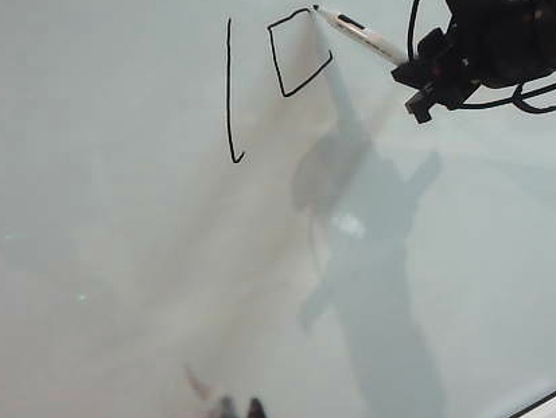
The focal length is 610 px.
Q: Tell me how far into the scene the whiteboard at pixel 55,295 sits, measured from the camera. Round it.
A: Maybe 54 centimetres.
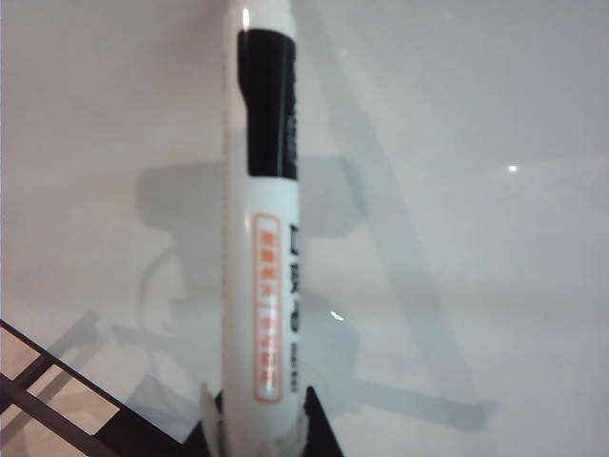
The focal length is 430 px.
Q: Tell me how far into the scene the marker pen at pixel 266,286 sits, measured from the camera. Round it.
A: Maybe 9 centimetres.
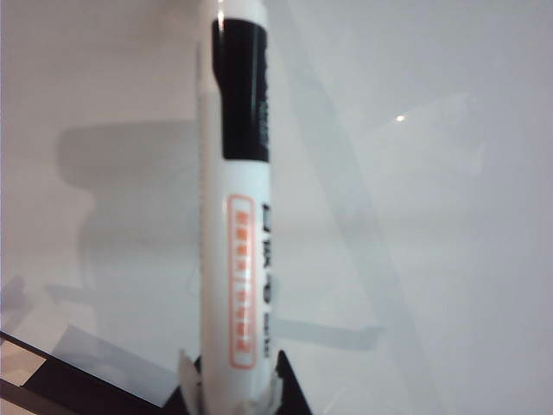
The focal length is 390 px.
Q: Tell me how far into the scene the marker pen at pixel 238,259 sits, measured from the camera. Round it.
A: Maybe 8 centimetres.
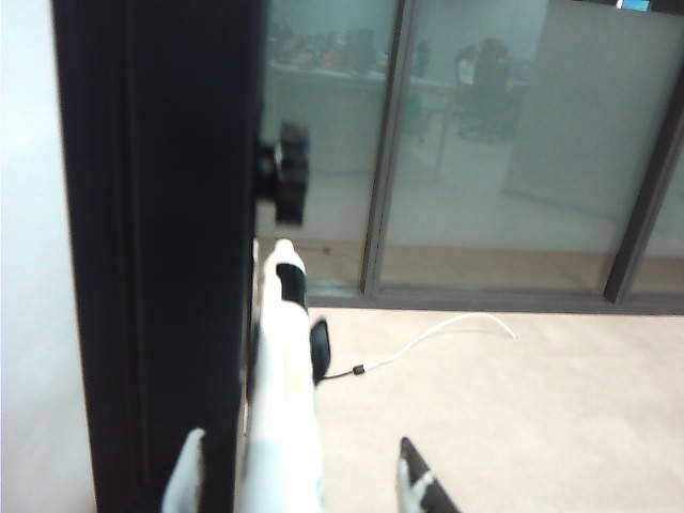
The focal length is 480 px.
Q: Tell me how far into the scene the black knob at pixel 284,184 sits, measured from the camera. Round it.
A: Maybe 9 centimetres.
